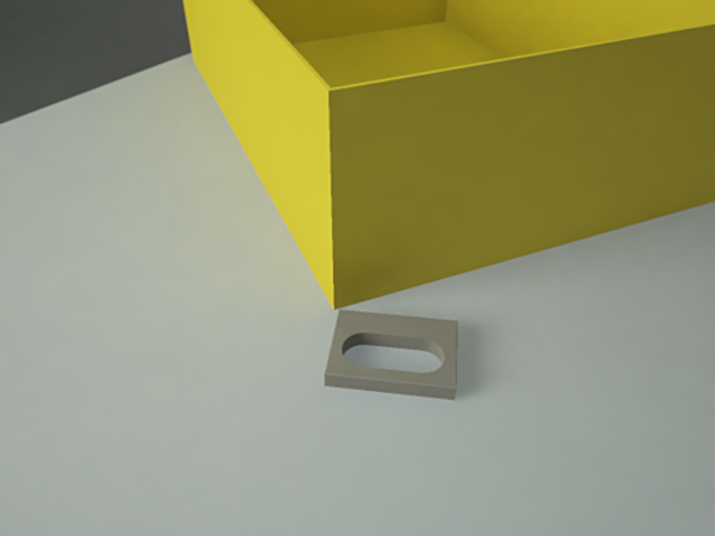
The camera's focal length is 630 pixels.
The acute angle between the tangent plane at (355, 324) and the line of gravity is 90°.
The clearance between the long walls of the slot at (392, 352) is 23 millimeters.
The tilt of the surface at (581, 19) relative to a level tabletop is 90°.
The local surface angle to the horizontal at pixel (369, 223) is 90°.
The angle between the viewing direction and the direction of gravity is 50°.
